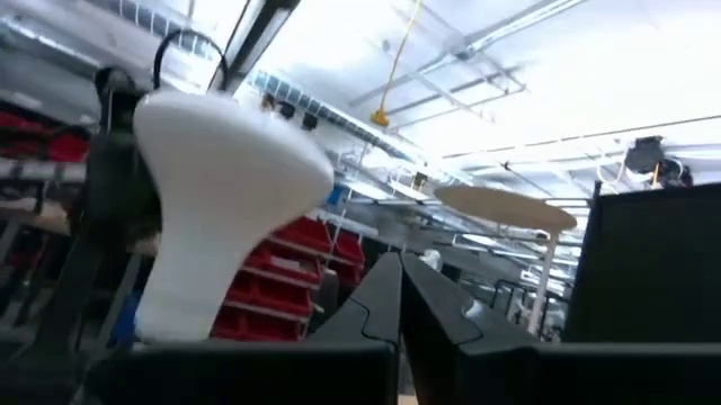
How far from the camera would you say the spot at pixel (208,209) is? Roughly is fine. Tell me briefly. Roughly 17 cm.
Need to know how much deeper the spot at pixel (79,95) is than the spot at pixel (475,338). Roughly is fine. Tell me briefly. About 363 cm further away.
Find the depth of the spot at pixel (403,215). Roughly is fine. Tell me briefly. Looks like 504 cm.
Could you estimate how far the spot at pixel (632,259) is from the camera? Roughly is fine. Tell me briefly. Estimated at 104 cm.
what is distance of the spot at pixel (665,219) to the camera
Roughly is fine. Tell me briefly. 101 cm.
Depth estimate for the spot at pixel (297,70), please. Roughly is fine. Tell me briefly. Somewhere near 382 cm.
